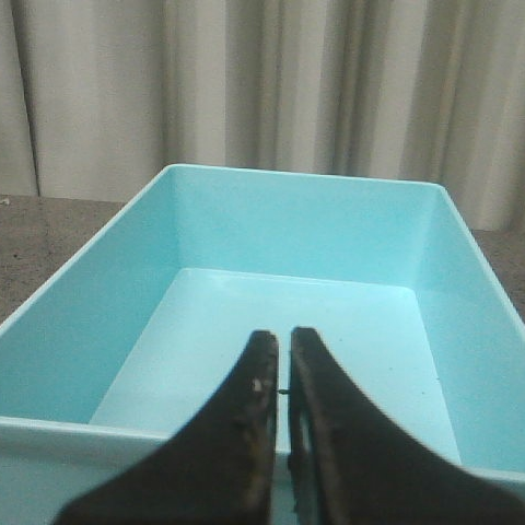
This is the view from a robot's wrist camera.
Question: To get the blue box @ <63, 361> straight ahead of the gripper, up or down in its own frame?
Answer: down

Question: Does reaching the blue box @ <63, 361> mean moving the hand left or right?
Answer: left

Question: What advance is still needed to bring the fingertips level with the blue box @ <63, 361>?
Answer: 147 millimeters

